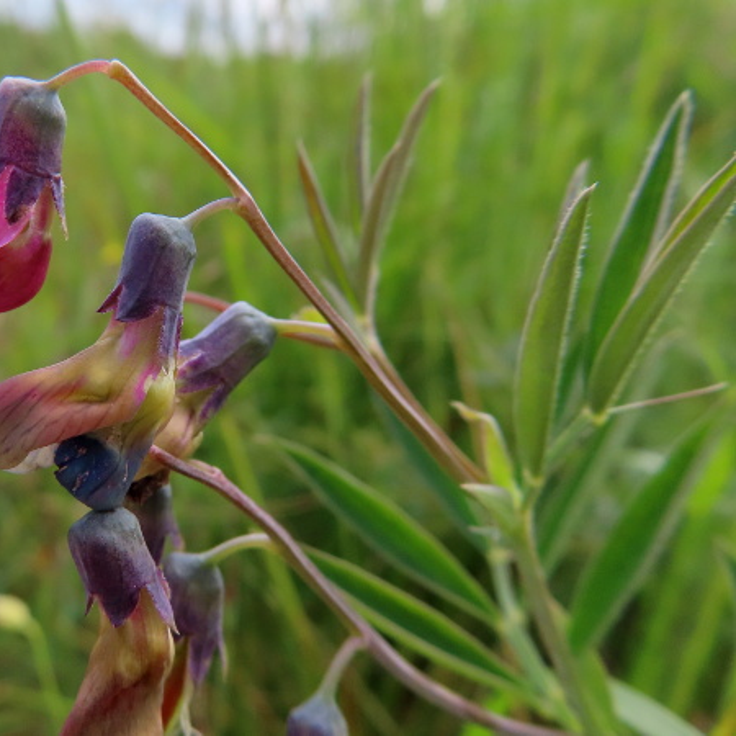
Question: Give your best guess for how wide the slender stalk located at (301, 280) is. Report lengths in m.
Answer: 0.001 m

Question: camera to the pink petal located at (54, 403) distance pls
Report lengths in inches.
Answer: 3.9 in

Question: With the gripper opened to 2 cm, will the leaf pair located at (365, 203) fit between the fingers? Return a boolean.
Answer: true

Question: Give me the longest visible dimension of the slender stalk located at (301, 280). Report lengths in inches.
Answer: 1.7 in

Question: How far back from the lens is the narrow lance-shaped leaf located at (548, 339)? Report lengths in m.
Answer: 0.117 m

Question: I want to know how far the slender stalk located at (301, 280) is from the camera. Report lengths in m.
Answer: 0.106 m

